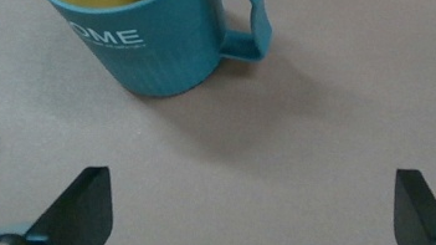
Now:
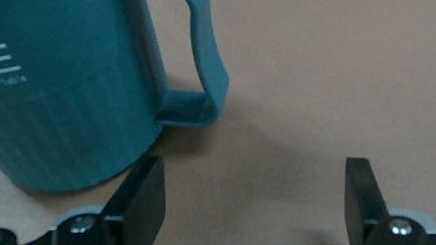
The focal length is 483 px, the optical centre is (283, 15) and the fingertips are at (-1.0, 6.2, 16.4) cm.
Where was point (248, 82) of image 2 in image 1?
[285, 22]
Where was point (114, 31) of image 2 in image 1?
[199, 12]
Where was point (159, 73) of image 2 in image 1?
[222, 20]
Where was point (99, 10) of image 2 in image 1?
[192, 4]
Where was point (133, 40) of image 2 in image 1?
[209, 13]
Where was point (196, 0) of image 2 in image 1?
out of view
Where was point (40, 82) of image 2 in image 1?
[153, 46]
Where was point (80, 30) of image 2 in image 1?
[179, 18]
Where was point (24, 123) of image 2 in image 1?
[140, 64]
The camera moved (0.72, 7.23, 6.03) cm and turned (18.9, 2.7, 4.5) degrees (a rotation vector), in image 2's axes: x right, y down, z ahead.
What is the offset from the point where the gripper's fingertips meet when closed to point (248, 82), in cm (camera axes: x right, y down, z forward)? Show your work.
In image 1: (285, 22)
Lens distortion: small
With the camera's turn undone = (285, 22) rotated by (-18.9, -2.7, -4.5) degrees = (269, 189)
Shift in y = 189 − 82 = 107 px
Pixels from centre = 189 − 15 = 174 px
Depth = (focal length × move down − pixels from centre × move ahead) / shift = (483 × 7.23 − 174 × 6.03) / 107 = (3492.09 − 1049.22) / 107 = 2442.87 / 107 = 22.8 cm
Right of the camera = (x − centre x) × depth / focal length = (248 − 283) × 22.8 / 483 = -1.7 cm
Down from the camera = (y − centre y) × depth / focal length = (82 − 15) × 22.8 / 483 = 3.2 cm
Offset = (right, down, depth) − fingertips = (-1.7, 3.2, 22.8) − (-1.0, 6.2, 16.4) = (-0.7, -3.0, 6.4) cm
Between the fingers? no
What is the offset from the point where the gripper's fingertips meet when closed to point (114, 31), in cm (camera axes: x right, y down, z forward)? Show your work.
In image 1: (199, 12)
Lens distortion: small
With the camera's turn undone = (199, 12) rotated by (-18.9, -2.7, -4.5) degrees = (176, 186)
Shift in y = 186 − 31 = 155 px
Pixels from centre = 186 − 15 = 171 px
Depth = (focal length × move down − pixels from centre × move ahead) / shift = (483 × 7.23 − 171 × 6.03) / 155 = (3492.09 − 1031.13) / 155 = 2460.96 / 155 = 15.9 cm
Right of the camera = (x − centre x) × depth / focal length = (114 − 283) × 15.9 / 483 = -5.6 cm
Down from the camera = (y − centre y) × depth / focal length = (31 − 15) × 15.9 / 483 = 0.5 cm
Offset = (right, down, depth) − fingertips = (-5.6, 0.5, 15.9) − (-1.0, 6.2, 16.4) = (-4.6, -5.7, -0.5) cm
Between the fingers? no
